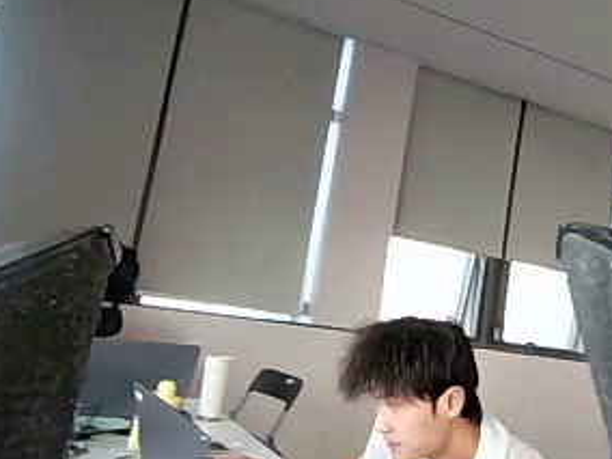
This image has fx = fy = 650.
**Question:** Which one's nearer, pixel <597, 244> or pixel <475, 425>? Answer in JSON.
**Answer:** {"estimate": "pixel <597, 244>"}

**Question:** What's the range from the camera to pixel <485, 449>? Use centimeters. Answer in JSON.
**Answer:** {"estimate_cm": 106.7}

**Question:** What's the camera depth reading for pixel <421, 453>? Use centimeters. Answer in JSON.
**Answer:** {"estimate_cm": 106.0}

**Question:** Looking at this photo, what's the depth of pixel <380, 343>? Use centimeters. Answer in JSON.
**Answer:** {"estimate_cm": 107.9}

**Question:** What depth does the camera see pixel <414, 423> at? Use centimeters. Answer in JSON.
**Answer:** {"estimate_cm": 104.6}

